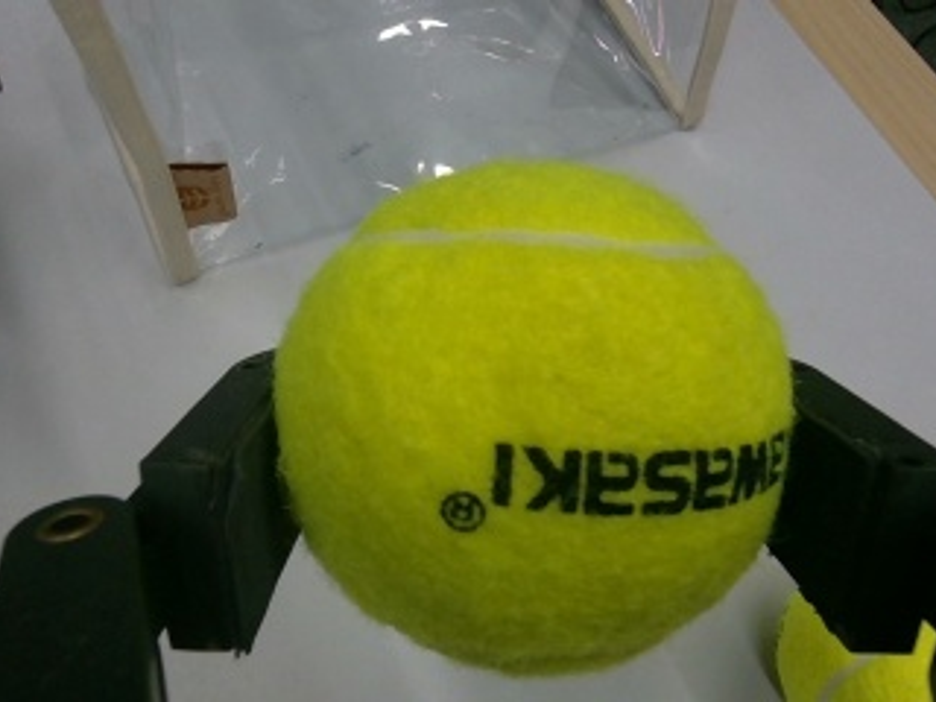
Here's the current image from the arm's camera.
Under the rule 'ignore the tennis ball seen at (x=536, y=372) unless it is the farther of it and the small brown tag seen at (x=200, y=179) from the lens', is the tennis ball ignored?
=> yes
In pixel coordinates, is x of the tennis ball minus x of the small brown tag seen at (x=200, y=179) negative or positive?
=> positive
Does a tool sliding straight from the tennis ball to the small brown tag seen at (x=200, y=179) move toward the image's left edge?
=> yes
